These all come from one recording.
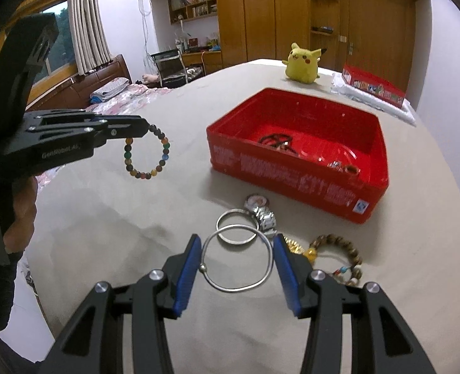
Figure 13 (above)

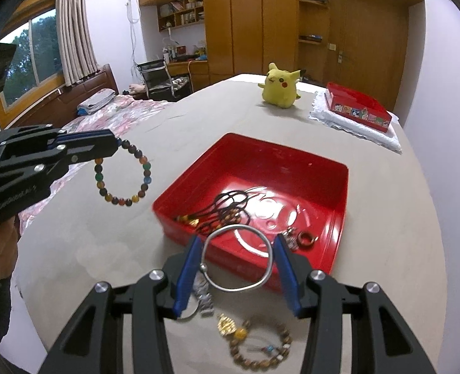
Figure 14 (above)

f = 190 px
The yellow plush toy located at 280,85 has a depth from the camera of 22 inches.
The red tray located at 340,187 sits 12 inches from the camera.
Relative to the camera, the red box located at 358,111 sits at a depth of 20 inches.
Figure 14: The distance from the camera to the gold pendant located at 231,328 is 7 inches.
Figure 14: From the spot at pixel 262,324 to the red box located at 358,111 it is 27 inches.
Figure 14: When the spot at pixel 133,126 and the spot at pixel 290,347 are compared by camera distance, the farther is the spot at pixel 133,126.
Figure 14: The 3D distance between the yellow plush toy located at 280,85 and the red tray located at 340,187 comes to 17 inches.
